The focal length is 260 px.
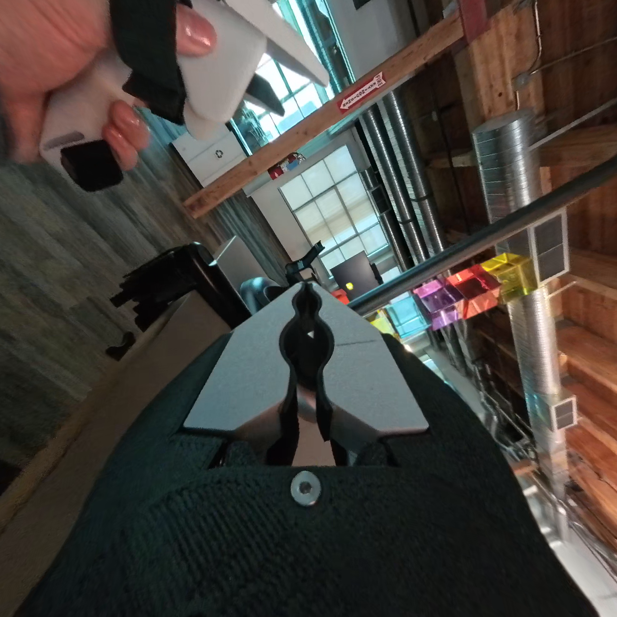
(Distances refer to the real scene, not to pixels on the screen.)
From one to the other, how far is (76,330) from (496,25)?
11.977 ft

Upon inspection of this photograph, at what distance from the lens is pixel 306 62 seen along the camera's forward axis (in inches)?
5.54

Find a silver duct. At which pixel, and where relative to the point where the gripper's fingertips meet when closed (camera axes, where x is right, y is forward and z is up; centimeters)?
(511, 200), offset (177.9, 212.0, 93.6)

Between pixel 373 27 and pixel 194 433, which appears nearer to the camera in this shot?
pixel 194 433

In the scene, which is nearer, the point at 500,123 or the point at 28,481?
the point at 28,481

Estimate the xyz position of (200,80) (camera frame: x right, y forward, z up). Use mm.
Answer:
(-55, 131, 115)

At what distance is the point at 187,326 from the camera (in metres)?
0.216

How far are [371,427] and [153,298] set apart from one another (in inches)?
9.10

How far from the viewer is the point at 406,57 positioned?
7.267 ft

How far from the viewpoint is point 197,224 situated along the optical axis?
8.556 ft

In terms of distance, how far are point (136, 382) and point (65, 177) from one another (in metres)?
1.817

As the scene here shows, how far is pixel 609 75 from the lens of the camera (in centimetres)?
193.4

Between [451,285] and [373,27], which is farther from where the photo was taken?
[373,27]

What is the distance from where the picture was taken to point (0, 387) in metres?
0.725

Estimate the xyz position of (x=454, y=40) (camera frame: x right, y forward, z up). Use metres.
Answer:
(1.233, 2.190, 2.266)

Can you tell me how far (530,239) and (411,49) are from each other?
1.913 meters

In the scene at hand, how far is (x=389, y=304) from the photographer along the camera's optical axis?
114.75 inches

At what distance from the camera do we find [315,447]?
32.9 centimetres
